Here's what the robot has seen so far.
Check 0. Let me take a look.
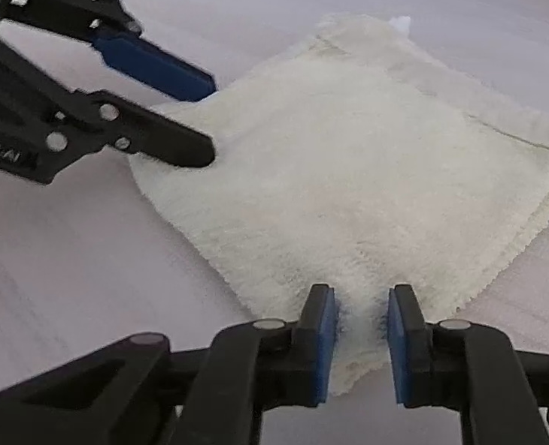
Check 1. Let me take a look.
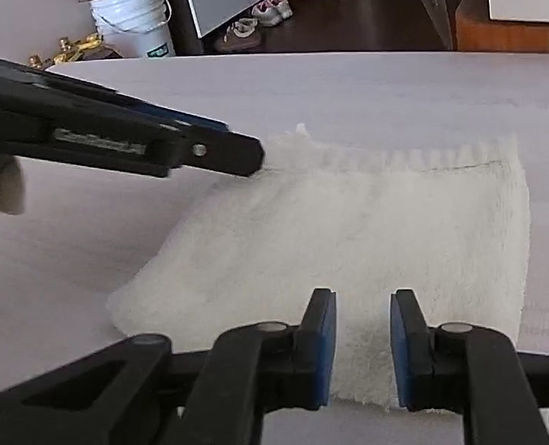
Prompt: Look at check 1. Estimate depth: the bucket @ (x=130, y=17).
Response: roughly 202.9 cm

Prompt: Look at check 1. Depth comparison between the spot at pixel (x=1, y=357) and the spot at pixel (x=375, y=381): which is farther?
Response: the spot at pixel (x=1, y=357)

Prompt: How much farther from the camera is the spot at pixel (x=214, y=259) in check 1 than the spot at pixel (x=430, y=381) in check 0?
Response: 14.4 cm

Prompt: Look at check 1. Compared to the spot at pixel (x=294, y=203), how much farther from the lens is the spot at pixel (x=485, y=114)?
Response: roughly 5.6 cm

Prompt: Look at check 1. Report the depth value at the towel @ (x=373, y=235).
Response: roughly 22.1 cm

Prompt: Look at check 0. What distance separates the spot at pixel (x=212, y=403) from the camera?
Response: roughly 7.4 cm

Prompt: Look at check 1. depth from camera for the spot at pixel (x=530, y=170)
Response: roughly 24.9 cm

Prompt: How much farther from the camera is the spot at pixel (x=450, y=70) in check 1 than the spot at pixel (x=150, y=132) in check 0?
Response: 15.1 cm

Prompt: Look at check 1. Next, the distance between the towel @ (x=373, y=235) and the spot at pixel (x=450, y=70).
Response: roughly 19.7 cm

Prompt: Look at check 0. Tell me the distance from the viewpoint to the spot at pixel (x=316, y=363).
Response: roughly 9.9 cm

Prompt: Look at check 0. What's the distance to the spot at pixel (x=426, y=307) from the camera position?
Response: roughly 15.6 cm

